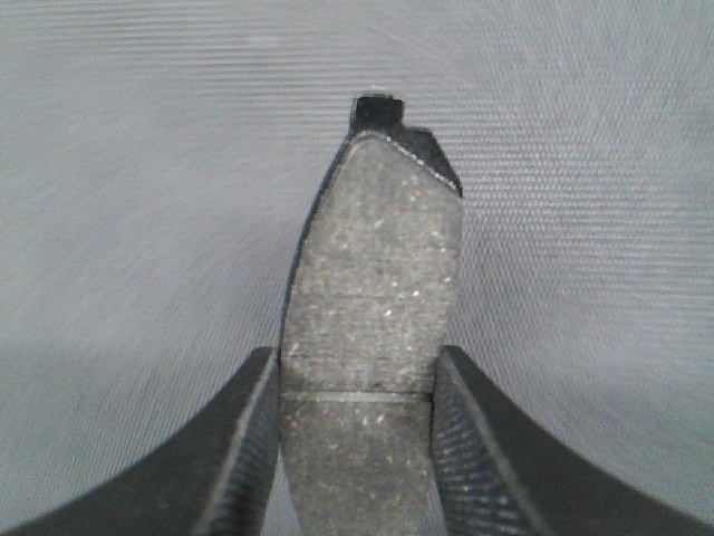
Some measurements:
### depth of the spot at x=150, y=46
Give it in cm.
~18.5 cm

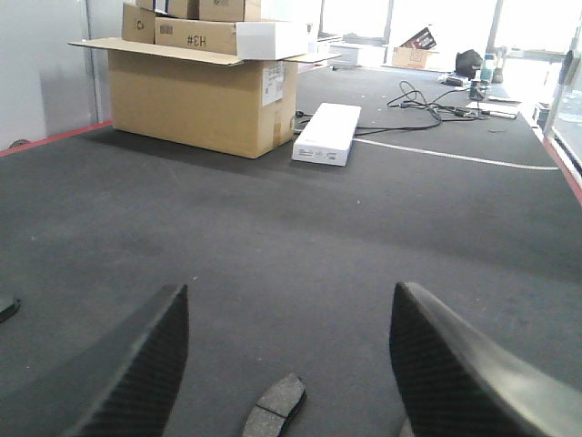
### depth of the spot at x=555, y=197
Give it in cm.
~105.1 cm

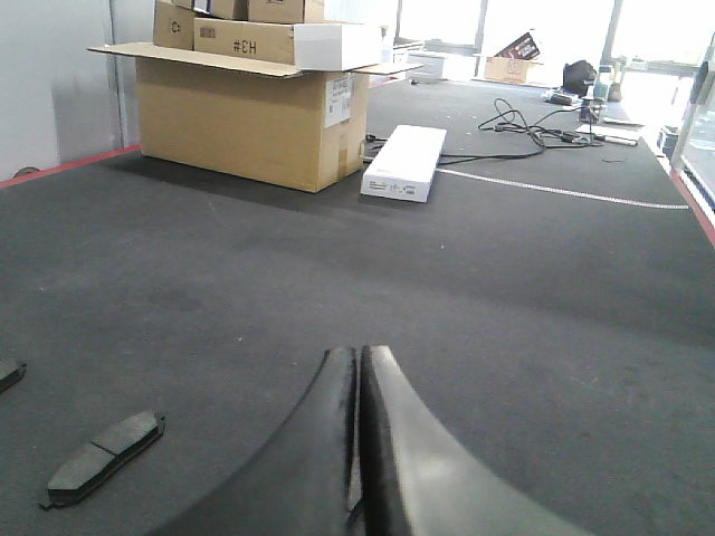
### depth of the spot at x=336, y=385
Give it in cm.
~10.4 cm

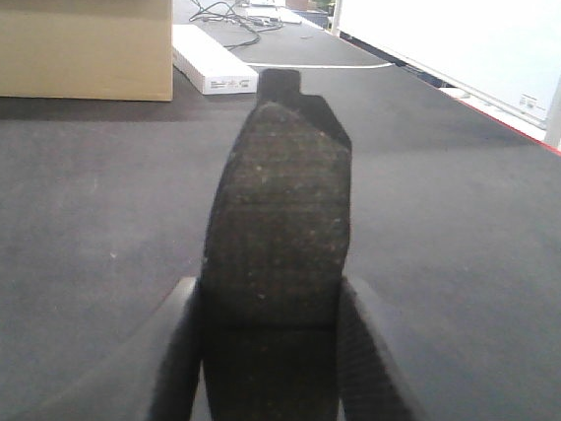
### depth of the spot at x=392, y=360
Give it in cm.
~8.5 cm

